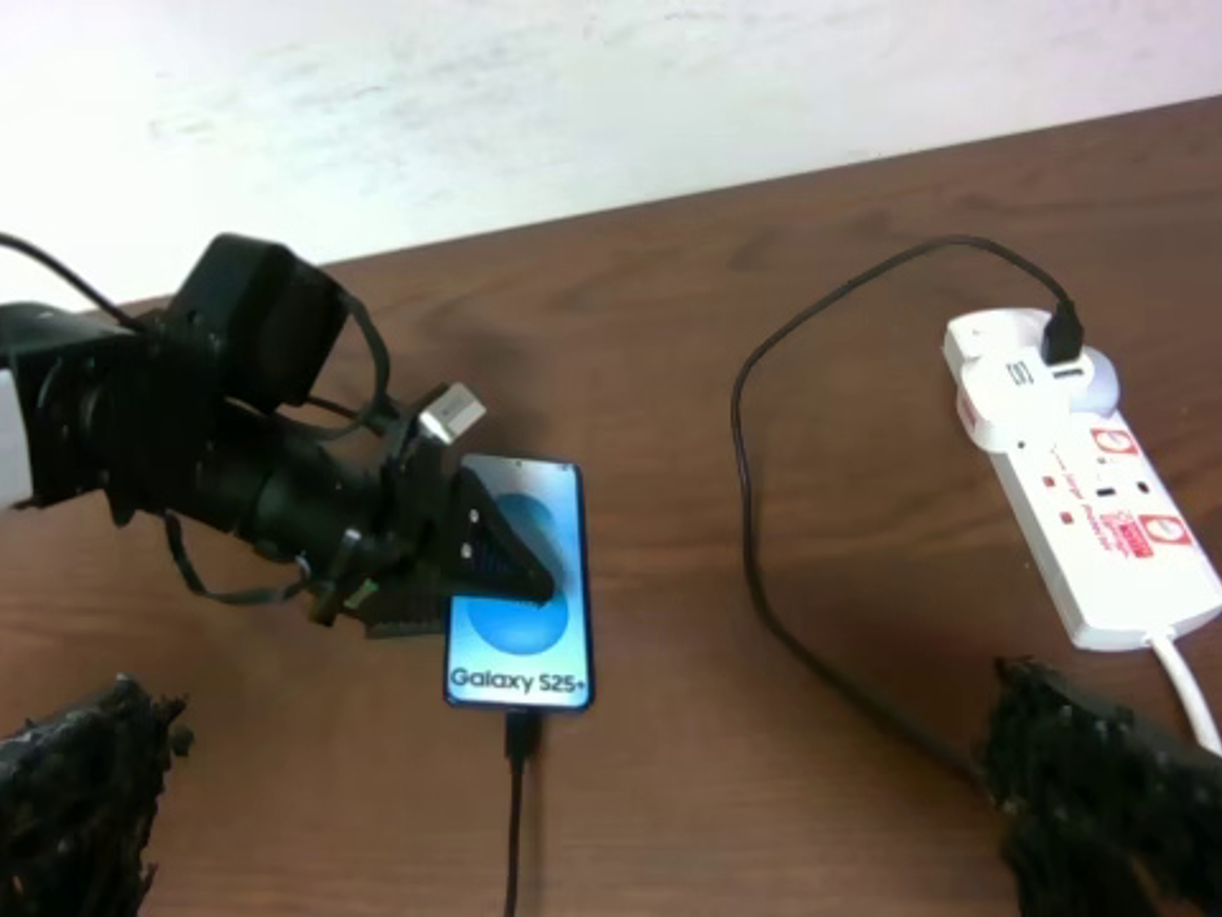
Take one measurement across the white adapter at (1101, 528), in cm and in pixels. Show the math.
True size ≈ 6.8 cm
Edge pixels: (1037, 562), (1168, 494)
Apparent size = √((1168 − 1037)² + (562 − 494)²) = 148 px
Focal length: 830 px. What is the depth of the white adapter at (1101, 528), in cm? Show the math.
Depth = focal length × true size / apparent size = 830 × 6.8 / 148 = 38.1 cm
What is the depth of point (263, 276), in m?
0.355
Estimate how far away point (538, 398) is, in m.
0.562
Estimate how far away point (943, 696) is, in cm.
38.1
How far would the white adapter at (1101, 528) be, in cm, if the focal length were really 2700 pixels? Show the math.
Depth = focal length × true size / apparent size = 2700 × 6.8 / 148 = 124.1 cm
